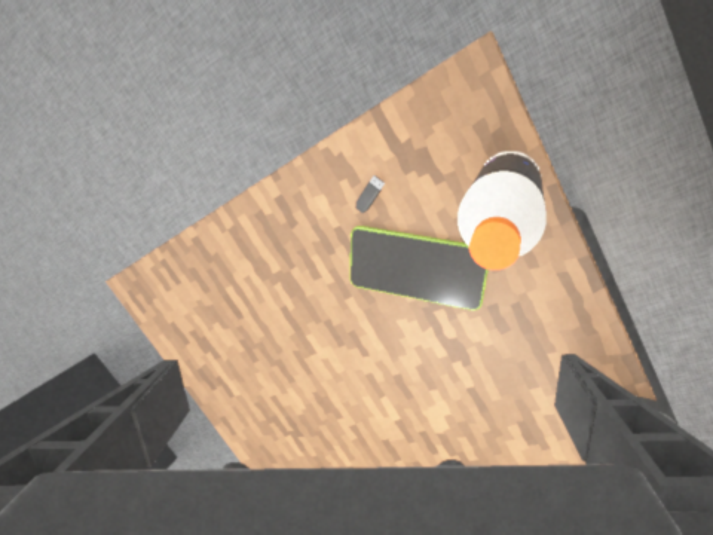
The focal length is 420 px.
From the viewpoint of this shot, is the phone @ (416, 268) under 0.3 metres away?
no

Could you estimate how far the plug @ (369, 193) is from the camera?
roughly 45.2 centimetres

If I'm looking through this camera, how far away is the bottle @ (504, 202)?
roughly 26.1 centimetres

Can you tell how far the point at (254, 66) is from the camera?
roughly 134.9 centimetres

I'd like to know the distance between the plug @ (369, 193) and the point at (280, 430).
roughly 41.5 centimetres

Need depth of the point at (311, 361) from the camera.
roughly 58.9 centimetres

